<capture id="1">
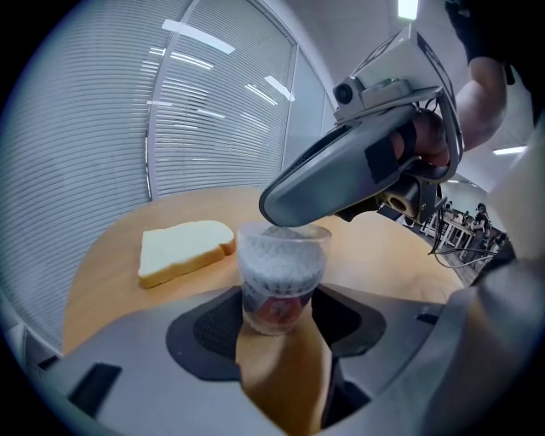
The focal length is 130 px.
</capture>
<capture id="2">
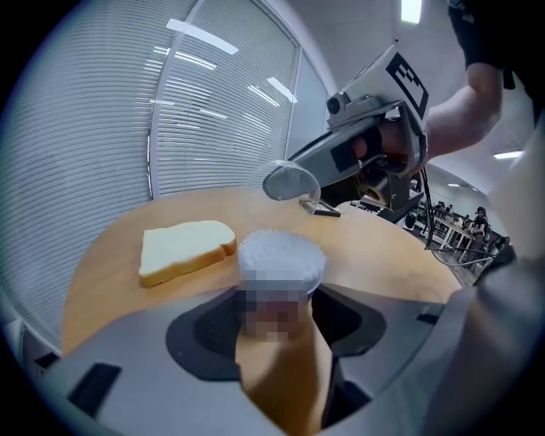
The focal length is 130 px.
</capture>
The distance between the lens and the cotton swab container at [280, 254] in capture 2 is seventy-three millimetres.
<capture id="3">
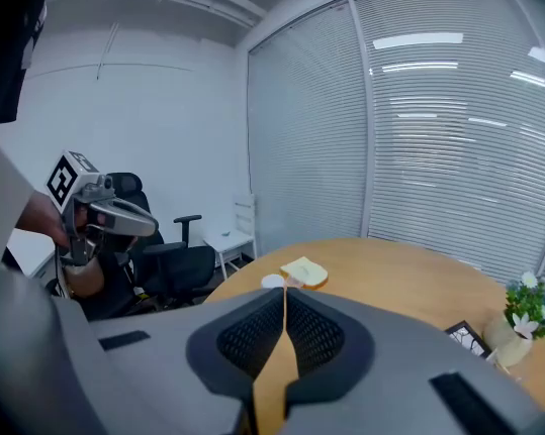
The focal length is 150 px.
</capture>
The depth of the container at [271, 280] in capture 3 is three hundred thirty-five millimetres.
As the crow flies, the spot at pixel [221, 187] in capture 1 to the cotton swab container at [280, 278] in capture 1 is eight hundred forty-seven millimetres.
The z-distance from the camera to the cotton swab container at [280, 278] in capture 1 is sixty-one millimetres.
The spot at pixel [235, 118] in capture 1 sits six hundred seventy-nine millimetres from the camera.
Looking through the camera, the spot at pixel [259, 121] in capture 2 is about eight hundred twenty-eight millimetres away.
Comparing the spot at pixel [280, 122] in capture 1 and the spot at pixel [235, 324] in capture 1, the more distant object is the spot at pixel [280, 122] in capture 1.
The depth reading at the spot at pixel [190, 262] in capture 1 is one hundred twenty-six millimetres.
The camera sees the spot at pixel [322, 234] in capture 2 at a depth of two hundred seventy-nine millimetres.
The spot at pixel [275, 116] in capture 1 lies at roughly nine hundred forty millimetres from the camera.
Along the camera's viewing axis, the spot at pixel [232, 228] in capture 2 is two hundred forty-eight millimetres out.
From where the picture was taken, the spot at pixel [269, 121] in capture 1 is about nine hundred nine millimetres away.
